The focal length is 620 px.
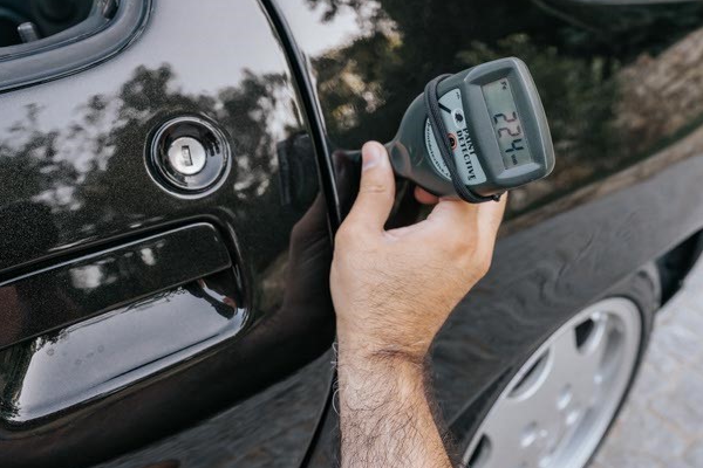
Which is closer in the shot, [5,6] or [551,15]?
[551,15]

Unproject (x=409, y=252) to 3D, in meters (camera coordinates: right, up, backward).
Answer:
(0.09, -0.03, -0.99)

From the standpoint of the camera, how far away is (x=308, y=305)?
103cm

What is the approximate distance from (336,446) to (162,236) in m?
0.49

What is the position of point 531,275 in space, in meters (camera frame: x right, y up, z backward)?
(0.39, -0.09, -1.38)

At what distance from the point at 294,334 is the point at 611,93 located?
909mm

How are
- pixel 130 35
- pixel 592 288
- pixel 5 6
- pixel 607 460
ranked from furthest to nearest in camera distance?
pixel 607 460 > pixel 5 6 > pixel 592 288 > pixel 130 35

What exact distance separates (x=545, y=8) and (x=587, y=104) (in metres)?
0.23

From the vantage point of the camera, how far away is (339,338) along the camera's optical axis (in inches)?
40.8

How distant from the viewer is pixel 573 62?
4.37ft

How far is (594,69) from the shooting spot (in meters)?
1.36

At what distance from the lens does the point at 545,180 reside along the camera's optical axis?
4.35 ft

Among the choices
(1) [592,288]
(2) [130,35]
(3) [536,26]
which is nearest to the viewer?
(2) [130,35]

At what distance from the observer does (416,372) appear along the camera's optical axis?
1057mm

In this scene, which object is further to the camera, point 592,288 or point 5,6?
point 5,6

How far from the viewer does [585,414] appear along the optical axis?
2.10 m

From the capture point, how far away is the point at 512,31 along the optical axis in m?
1.24

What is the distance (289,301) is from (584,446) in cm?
150

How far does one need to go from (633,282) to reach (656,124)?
1.57ft

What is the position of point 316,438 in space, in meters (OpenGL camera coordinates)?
(-0.06, -0.36, -1.10)

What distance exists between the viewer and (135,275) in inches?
34.0

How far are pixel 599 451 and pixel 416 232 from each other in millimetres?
1589
